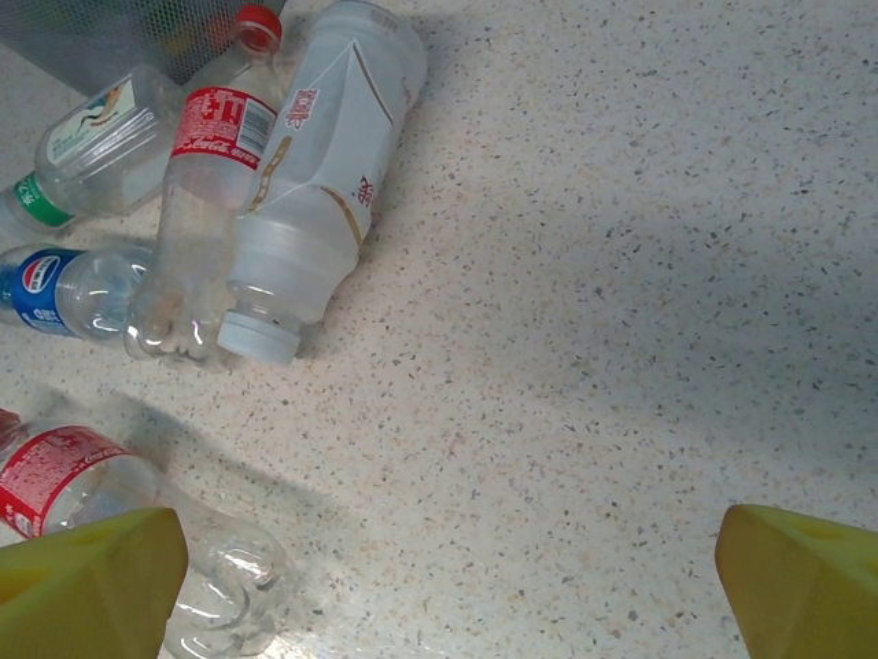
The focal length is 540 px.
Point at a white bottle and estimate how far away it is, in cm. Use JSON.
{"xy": [306, 216], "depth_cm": 26.5}
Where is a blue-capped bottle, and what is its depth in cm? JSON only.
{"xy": [59, 291], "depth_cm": 31.0}
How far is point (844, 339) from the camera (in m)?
0.223
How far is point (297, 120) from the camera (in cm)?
27.7
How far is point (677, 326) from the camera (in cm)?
24.7
